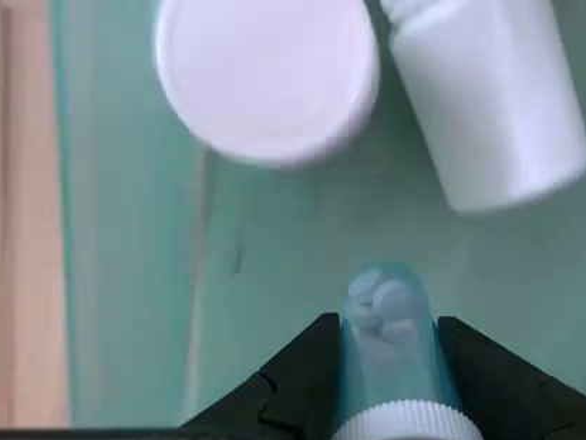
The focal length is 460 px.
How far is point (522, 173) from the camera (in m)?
0.11
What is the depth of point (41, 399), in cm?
17.1
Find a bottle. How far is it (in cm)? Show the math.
Pixel: (477, 49)
Edges: (414, 112), (567, 69)
Apparent span = √((567 − 414)² + (112 − 69)²) = 159 px
Actual span ≈ 3.7 cm
Distance from the camera = focal length × actual span ÷ apparent span = 460 × 3.7 ÷ 159 = 10.7 cm
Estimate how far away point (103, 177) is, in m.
0.15
